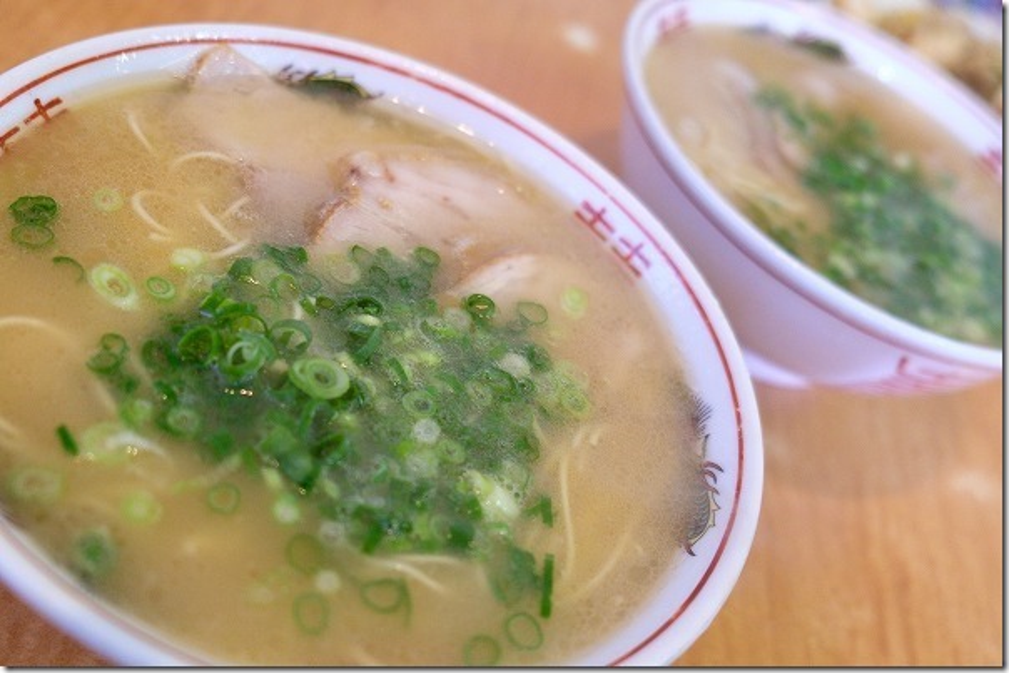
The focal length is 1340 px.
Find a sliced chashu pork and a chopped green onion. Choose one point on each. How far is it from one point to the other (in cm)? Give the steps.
Sliced chashu pork: at (423, 204), depth ≈ 33.2 cm
Chopped green onion: at (319, 378), depth ≈ 27.6 cm
Offset across the image ≈ 4.5 cm
Depth offset = 33.2 - 27.6 = 5.6 cm
Total distance = √(offset across the image² + depth offset²) = √(4.5² + 5.6²) = 7.2 cm
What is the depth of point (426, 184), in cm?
33.5
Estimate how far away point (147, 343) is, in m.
0.275
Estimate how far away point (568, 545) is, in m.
0.284
